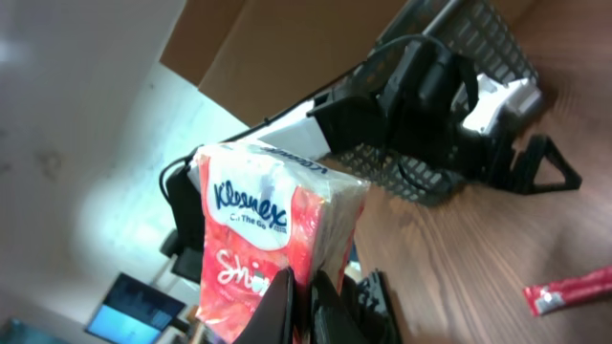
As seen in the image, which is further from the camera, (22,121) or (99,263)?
(99,263)

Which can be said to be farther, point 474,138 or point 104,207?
point 104,207

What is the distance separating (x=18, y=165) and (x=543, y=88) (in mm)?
3600

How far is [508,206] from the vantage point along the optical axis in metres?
0.510

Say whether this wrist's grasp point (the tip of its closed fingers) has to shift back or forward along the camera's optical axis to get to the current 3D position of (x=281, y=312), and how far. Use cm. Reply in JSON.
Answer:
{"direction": "back", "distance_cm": 2.8}

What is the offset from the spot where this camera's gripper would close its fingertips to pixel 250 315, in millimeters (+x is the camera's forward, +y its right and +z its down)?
(17, -19, 17)

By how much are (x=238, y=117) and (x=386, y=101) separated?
0.735 meters

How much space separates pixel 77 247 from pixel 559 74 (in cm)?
361.1

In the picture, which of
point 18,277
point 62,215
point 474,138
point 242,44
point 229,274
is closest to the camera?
point 229,274

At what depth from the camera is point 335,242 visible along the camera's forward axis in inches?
3.79

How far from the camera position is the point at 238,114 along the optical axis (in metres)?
0.995

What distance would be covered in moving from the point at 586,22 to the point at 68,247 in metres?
3.756

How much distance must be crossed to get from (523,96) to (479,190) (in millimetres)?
273

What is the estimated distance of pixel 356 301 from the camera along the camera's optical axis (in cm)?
51.9

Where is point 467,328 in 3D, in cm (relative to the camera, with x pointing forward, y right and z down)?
(45.1, 24.1, 23.1)

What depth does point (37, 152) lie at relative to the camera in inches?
103.40

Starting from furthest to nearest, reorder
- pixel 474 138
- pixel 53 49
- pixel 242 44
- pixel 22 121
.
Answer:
pixel 22 121
pixel 53 49
pixel 242 44
pixel 474 138

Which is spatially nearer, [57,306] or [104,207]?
[104,207]

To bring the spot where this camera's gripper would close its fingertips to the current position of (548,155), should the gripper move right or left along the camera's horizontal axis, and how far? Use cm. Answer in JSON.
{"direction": "right", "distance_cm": 25.2}

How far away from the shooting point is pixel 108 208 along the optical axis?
2.741m

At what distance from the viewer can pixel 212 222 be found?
118 mm

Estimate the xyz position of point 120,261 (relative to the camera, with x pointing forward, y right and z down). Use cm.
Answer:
(292.5, -173.1, 85.9)

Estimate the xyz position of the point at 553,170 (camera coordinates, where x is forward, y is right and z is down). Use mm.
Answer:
(480, 391, -1)

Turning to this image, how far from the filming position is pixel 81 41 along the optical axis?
2.305 meters

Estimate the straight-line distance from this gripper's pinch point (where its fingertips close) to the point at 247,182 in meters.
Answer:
0.037

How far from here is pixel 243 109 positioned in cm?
98.8

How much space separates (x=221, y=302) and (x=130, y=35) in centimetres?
268.4
